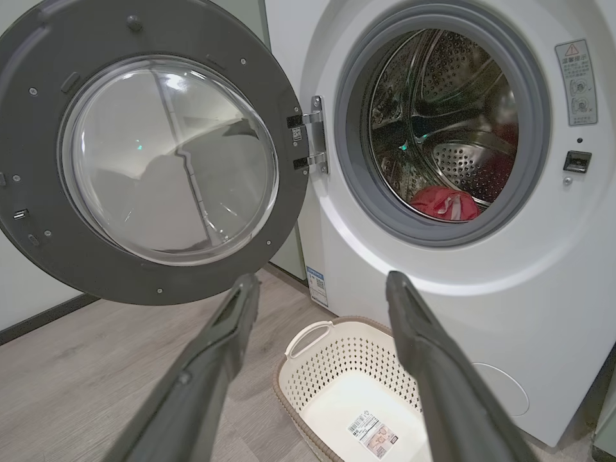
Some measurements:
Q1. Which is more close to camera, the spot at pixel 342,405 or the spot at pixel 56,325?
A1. The spot at pixel 342,405, by the look of it.

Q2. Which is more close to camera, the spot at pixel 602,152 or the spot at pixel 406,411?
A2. The spot at pixel 602,152, by the look of it.

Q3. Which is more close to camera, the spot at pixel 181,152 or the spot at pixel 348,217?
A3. The spot at pixel 181,152, by the look of it.

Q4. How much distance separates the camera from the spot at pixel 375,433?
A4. 561 millimeters.

